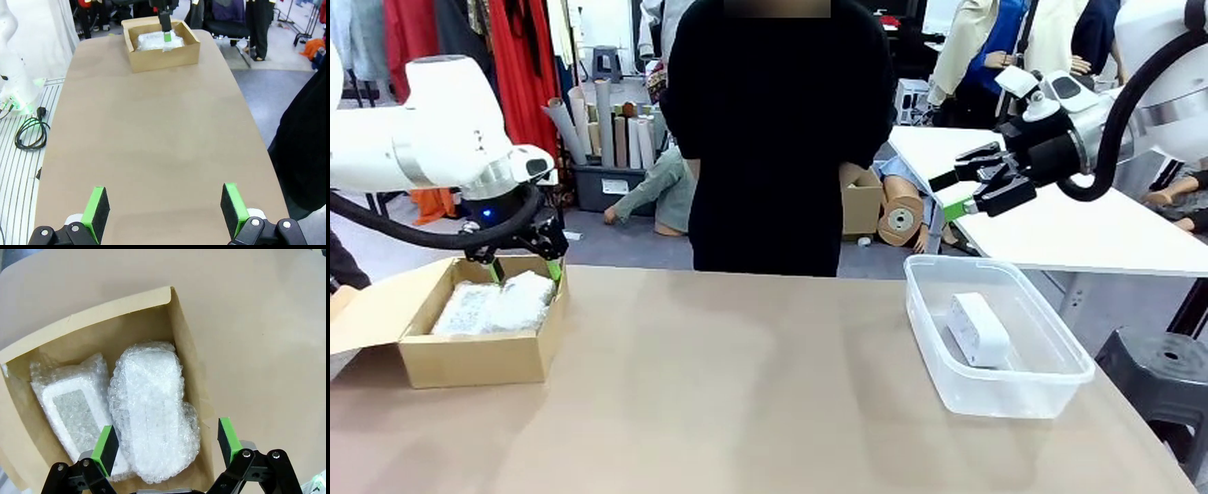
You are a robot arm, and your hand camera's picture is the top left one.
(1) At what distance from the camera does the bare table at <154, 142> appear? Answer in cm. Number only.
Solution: 54.6
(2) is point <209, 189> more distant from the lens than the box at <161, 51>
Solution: no
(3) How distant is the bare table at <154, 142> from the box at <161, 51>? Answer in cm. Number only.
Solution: 31.9
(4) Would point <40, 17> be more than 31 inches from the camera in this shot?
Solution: yes
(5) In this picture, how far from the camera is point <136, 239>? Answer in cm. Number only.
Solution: 39.5
